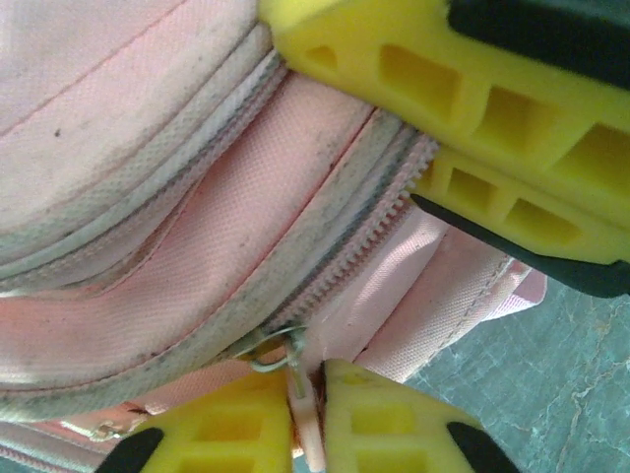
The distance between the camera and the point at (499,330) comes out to 202 mm.
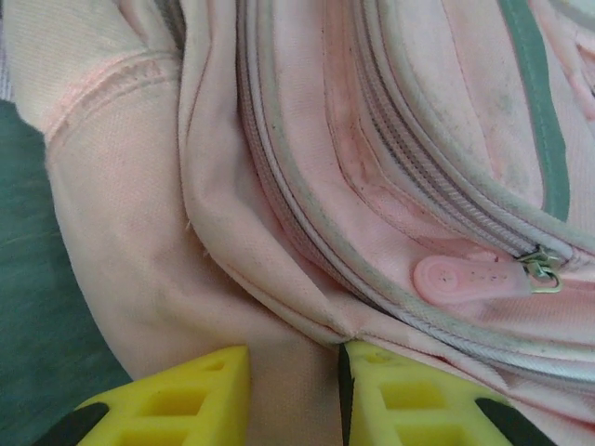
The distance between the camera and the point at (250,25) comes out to 96 mm.
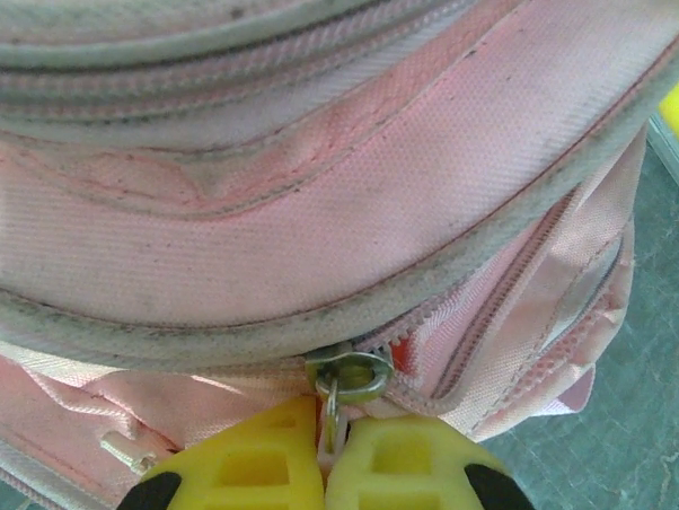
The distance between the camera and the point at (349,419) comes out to 76 mm.
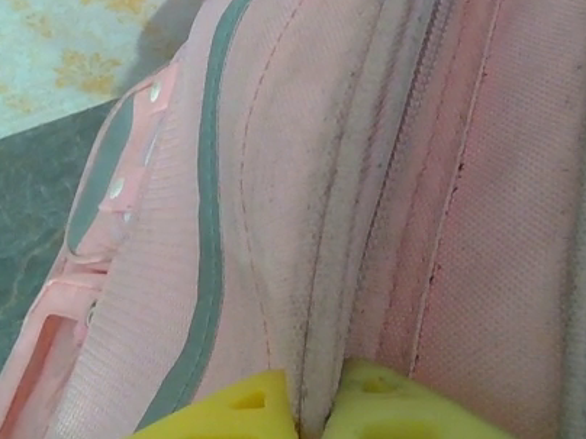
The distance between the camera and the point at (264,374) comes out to 86 mm.
